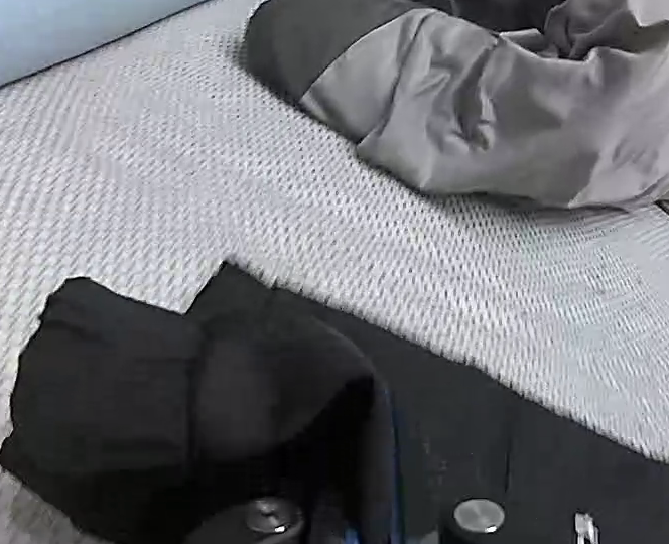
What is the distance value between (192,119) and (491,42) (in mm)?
285

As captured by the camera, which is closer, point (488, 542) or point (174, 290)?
point (488, 542)

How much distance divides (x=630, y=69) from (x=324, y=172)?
28.8 centimetres

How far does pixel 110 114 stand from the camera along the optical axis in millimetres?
464

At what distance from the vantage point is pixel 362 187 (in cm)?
54.4

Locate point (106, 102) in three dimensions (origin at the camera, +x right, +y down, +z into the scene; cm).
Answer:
(-18.9, -13.7, 47.2)

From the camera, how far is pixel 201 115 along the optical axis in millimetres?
518

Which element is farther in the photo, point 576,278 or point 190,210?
point 576,278

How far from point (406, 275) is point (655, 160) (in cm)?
33.4

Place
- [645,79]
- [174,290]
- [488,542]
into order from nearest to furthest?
1. [488,542]
2. [174,290]
3. [645,79]

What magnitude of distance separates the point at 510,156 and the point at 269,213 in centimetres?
22.9

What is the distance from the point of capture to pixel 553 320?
0.52m

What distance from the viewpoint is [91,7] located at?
18.83 inches

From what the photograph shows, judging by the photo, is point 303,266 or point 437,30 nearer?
point 303,266

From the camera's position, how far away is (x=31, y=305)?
1.008 feet

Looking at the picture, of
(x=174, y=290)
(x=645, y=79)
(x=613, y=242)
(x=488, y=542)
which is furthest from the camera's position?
(x=613, y=242)

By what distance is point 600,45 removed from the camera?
0.50 metres

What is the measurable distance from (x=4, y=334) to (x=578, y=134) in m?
0.48

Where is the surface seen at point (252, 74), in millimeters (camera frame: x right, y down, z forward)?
(-86, -201, 609)

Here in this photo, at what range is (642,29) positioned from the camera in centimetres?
46.8

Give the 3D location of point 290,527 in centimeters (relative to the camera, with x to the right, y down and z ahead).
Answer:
(-0.7, 3.7, 8.3)

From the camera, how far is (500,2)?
0.63 m

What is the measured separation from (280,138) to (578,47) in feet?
0.93
